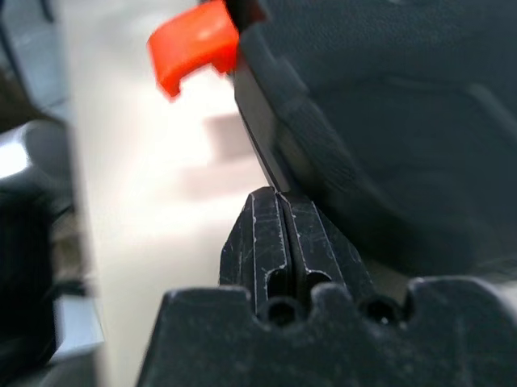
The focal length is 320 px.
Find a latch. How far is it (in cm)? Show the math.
Position in the image: (195, 41)
Edges: (154, 67), (236, 28)
Size in the image = sqrt((236 - 154)**2 + (67 - 28)**2) = 91 px
Real size ~ 3.6 cm
Depth = focal length * real size / size in the image = 320 * 3.6 / 91 = 12.7 cm
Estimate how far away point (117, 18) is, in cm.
21.7
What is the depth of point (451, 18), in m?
0.118
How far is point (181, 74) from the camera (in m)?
0.123
